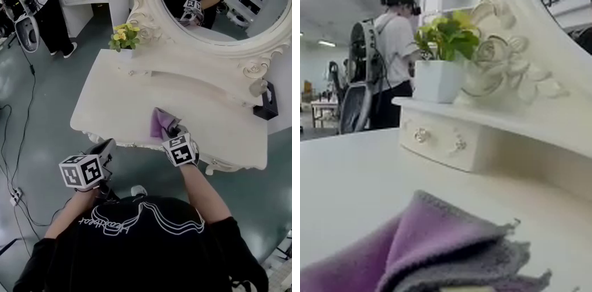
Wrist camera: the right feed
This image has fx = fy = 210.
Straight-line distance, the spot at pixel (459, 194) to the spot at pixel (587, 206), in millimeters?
197
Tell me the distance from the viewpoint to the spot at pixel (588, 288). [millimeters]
142
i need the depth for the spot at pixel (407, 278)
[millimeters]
70
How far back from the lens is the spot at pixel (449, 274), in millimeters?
69
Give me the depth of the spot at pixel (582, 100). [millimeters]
316
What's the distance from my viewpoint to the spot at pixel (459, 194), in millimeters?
259
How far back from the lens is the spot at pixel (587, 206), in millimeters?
287
